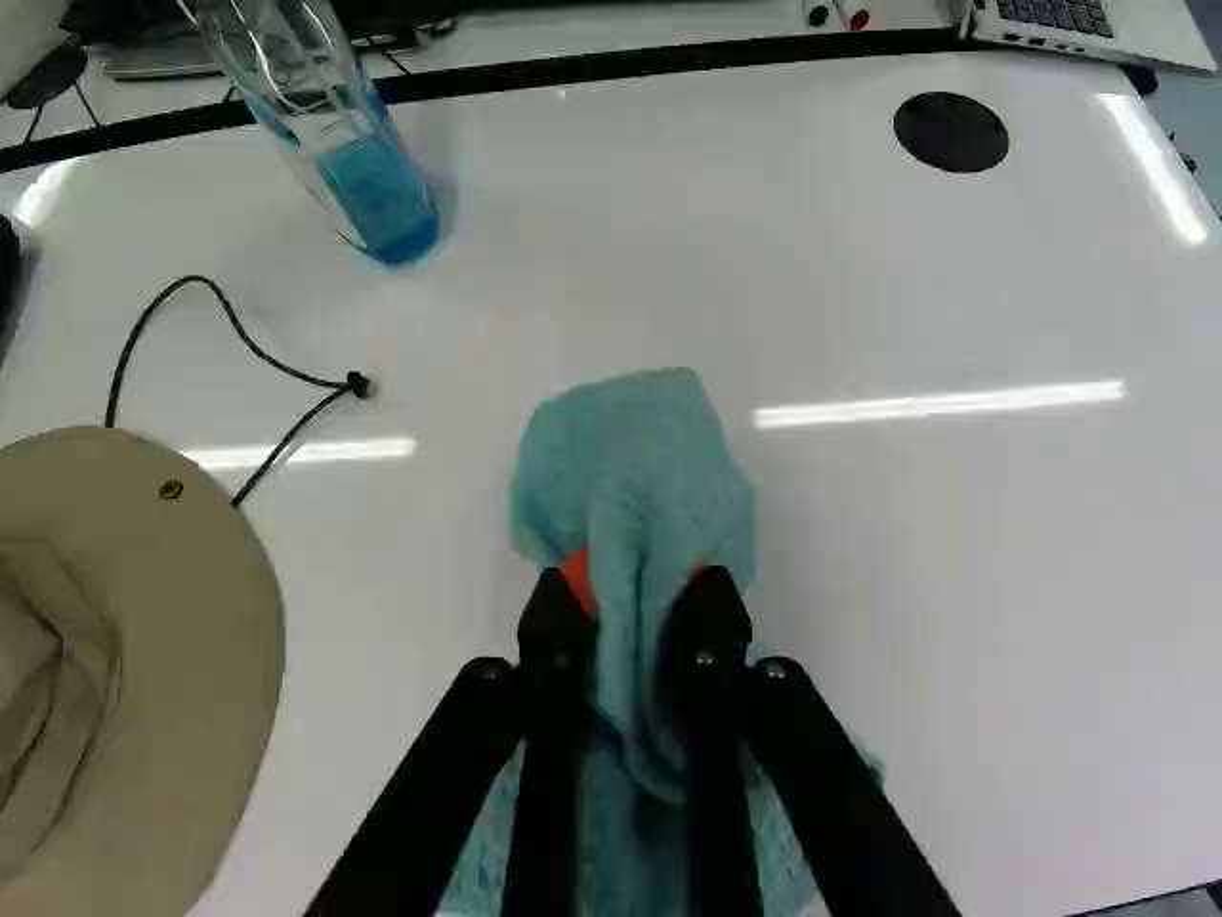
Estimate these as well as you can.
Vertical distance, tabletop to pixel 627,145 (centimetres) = 0.0
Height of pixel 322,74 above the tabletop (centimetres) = 11.5
